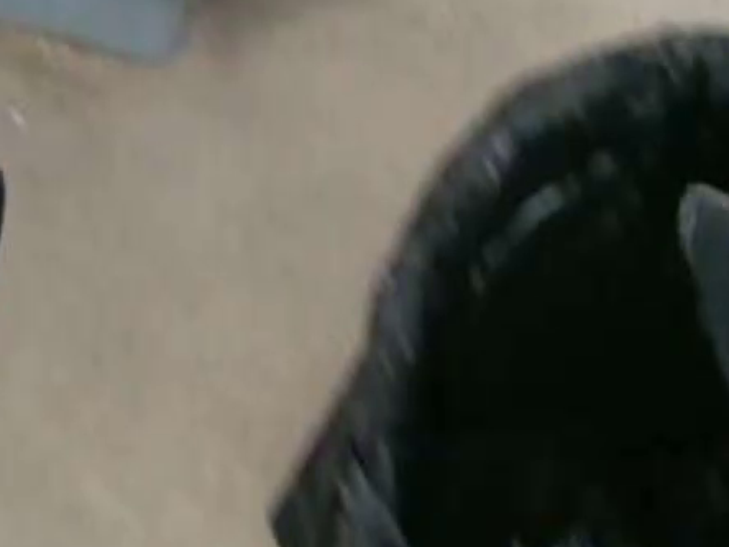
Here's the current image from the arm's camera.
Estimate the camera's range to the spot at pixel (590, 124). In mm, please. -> Depth: 260 millimeters.
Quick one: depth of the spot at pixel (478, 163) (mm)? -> Approximately 245 millimeters.
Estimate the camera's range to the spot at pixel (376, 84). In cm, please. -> Close to 57.5 centimeters.
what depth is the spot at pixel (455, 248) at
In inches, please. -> Roughly 9.4 inches from the viewpoint.
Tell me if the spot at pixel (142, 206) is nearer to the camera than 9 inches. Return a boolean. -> False
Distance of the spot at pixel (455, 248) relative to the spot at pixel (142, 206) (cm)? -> I'd say 33.1 centimeters.
